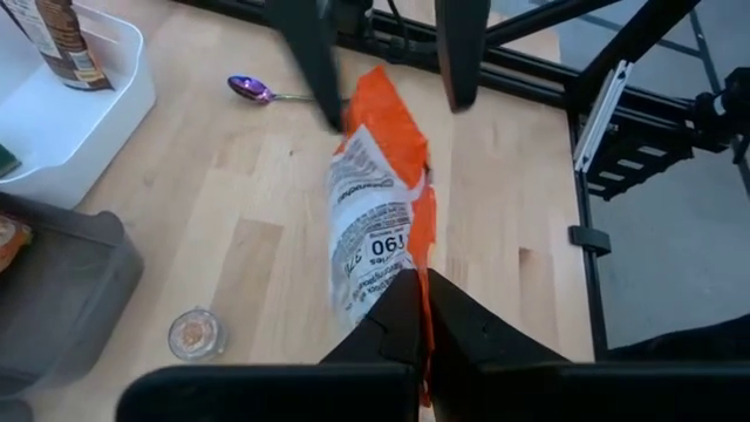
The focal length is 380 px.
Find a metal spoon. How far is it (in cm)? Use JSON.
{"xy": [246, 86], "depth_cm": 44.9}
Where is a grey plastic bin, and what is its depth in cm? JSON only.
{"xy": [72, 277], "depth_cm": 34.1}
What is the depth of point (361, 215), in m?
0.135
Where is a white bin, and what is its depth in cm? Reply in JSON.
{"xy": [68, 127], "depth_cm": 39.8}
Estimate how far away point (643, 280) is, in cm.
154.1
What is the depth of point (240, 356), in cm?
34.8
